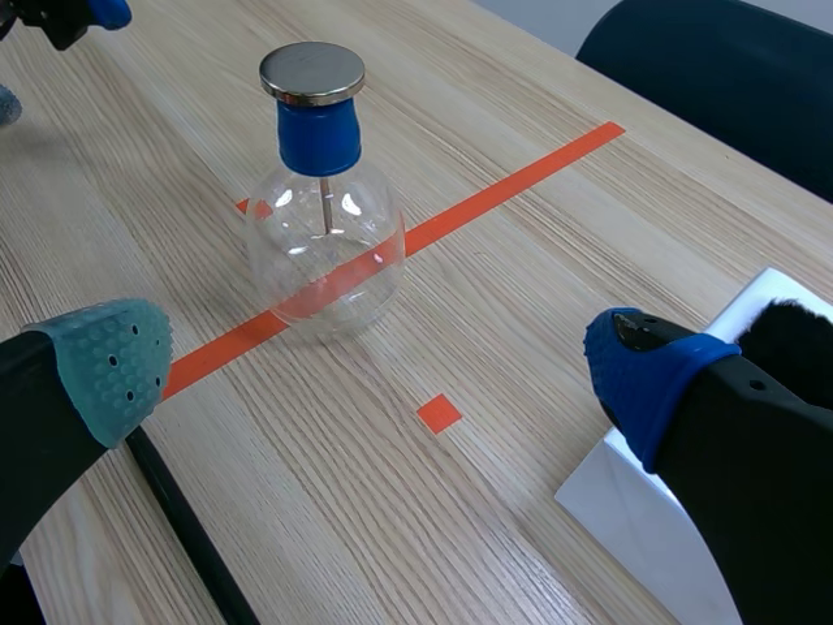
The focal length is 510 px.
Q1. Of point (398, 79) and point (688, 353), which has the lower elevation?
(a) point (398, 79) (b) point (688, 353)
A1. a

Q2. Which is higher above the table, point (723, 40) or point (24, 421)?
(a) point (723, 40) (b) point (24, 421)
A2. b

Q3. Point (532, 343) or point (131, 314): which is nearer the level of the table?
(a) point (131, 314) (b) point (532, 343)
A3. b

